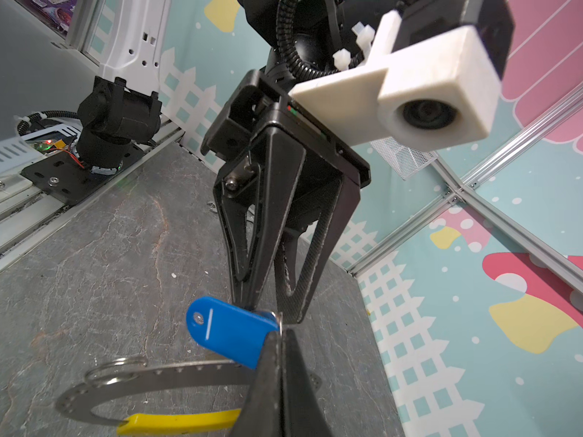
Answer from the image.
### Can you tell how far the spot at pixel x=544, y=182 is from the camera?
24.5 in from the camera.

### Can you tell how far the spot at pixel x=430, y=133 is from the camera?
4.0 in from the camera.

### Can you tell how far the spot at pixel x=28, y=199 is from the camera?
11.7 in from the camera.

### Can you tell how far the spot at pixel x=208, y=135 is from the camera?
6.1 in from the camera.

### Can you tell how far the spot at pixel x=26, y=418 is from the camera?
7.8 in from the camera.

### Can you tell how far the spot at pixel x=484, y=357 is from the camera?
21.1 in from the camera.

